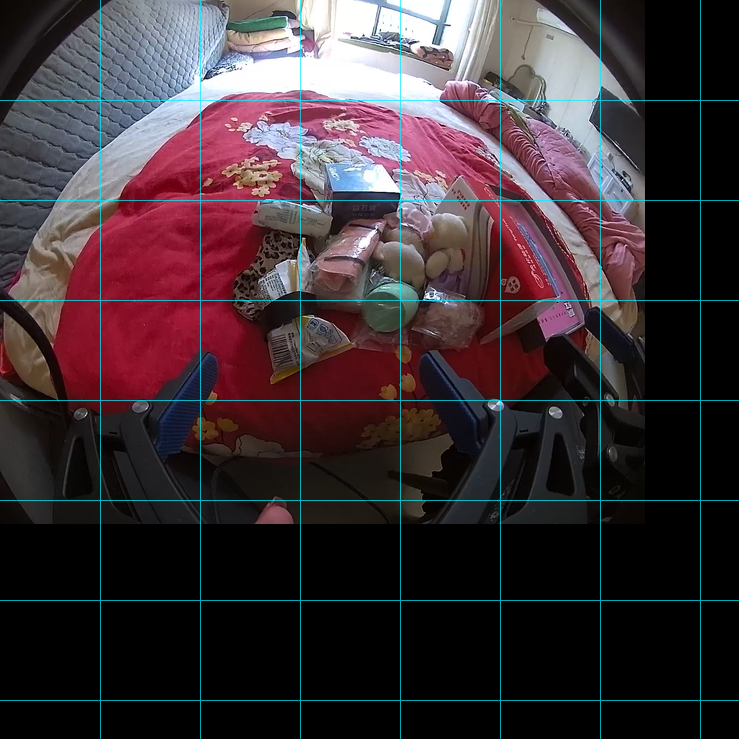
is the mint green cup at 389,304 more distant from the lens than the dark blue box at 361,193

No

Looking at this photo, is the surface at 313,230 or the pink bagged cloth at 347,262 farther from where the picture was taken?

The surface at 313,230

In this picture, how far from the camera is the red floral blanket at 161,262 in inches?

8.8 inches

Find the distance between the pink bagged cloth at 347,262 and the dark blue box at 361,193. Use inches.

3.4 inches

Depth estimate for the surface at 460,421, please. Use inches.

2.6 inches

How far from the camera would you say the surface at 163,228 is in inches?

9.5 inches

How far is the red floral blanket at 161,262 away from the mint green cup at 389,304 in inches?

9.0 inches

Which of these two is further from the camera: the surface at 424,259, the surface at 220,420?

The surface at 424,259

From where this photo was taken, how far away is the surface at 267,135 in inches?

16.2 inches

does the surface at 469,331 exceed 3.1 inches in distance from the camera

Yes

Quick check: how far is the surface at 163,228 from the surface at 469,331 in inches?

13.4 inches

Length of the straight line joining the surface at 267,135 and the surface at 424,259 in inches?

15.1 inches

